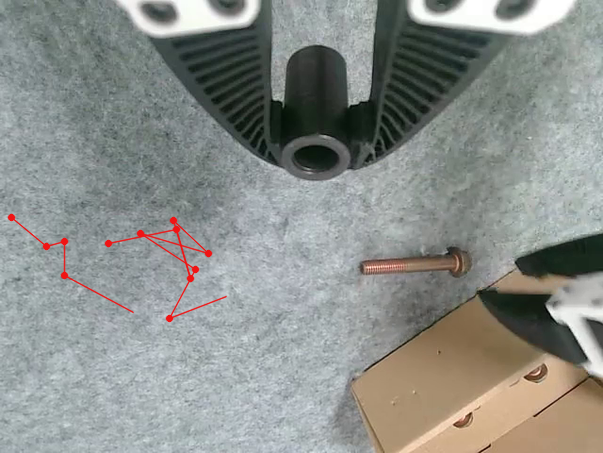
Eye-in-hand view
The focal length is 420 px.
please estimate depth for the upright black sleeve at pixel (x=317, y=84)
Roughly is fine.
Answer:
About 12 centimetres.
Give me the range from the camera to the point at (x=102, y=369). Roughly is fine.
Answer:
About 27 centimetres.
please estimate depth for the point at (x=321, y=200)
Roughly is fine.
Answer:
About 26 centimetres.
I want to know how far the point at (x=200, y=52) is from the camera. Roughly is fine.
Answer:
About 8 centimetres.
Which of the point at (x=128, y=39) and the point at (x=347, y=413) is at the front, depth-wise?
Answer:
The point at (x=128, y=39).
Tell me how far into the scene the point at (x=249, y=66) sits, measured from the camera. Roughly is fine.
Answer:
About 9 centimetres.
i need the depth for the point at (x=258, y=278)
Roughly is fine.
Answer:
About 27 centimetres.
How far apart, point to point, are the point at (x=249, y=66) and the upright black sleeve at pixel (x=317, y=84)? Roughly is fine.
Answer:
About 4 centimetres.
